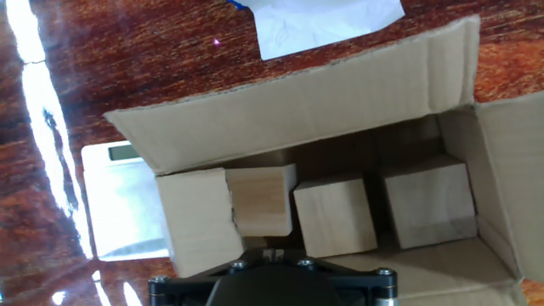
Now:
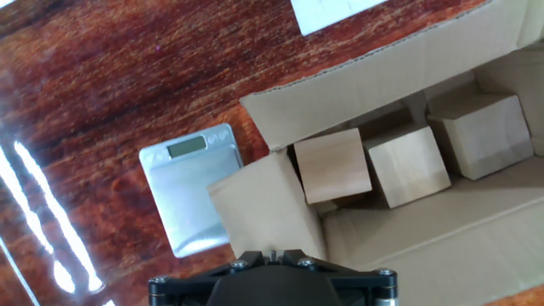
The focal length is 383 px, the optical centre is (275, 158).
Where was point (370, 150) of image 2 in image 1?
[295, 191]
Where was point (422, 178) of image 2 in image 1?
[346, 233]
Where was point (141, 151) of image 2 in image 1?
[84, 148]
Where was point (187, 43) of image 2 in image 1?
[147, 49]
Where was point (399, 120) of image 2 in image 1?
[348, 165]
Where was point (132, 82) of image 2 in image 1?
[89, 79]
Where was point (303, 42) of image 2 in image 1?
[262, 67]
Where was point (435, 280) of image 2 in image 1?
out of view
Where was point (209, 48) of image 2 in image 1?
[168, 57]
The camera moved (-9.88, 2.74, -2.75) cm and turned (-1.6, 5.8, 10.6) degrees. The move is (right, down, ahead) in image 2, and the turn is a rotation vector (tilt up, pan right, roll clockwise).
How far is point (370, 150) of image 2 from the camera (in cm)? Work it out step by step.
Match in image 1: (295, 191)
Lens distortion: small
Without the rotation = (295, 191) rotated by (1.6, -5.8, -10.6) degrees = (261, 180)
Disparity in x = 261 - 370 = -109 px
Pixels from centre = 261 - 275 = -14 px
Depth = (focal length × move right - pixels from centre × move ahead) / disparity = (383 × (-9.88) - (-14) × (-2.75)) / (-109) = (-3784.04 - 38.5) / (-109) = -3822.54 / (-109) = 35.1 cm
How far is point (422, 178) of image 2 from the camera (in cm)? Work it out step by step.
Match in image 1: (346, 233)
Lens distortion: small
Without the rotation = (346, 233) rotated by (1.6, -5.8, -10.6) degrees = (318, 210)
Disparity in x = 318 - 422 = -104 px
Pixels from centre = 318 - 275 = 43 px
Depth = (focal length × move right - pixels from centre × move ahead) / disparity = (383 × (-9.88) - 43 × (-2.75)) / (-104) = (-3784.04 - (-118.25)) / (-104) = -3665.79 / (-104) = 35.2 cm
